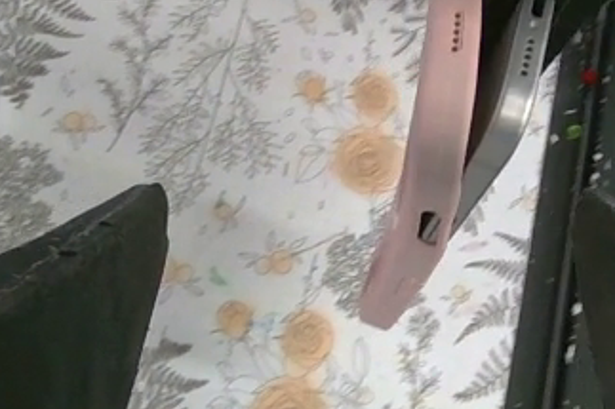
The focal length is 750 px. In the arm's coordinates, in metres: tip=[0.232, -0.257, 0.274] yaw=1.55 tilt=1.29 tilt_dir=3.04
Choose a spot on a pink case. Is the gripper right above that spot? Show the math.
Pink case: pixel (436, 149)
Going straight down, the gripper lands at: (236, 345)
Gap right in the image ≈ 0.016 m
Gap up in the image ≈ 0.013 m
Image right, in the arm's axes = (cos(yaw), sin(yaw)) = (cos(1.55), sin(1.55)) = (0.021, 1.000)
Image up, in the arm's axes = (-sin(yaw), cos(yaw)) = (-1.000, 0.021)
Move = gap right · image right + gap up · image up = 0.016 · (0.021, 1.000) + 0.013 · (-1.000, 0.021) = (-0.013, 0.016) m
Target = tip + move = (0.232, -0.257) + (-0.013, 0.016) = (0.219, -0.241) m
Length of the move = √((-0.013)² + 0.016²) = 0.021 m
Lined up (within 0.02 m)? 0.021 ≥ 0.02, so no
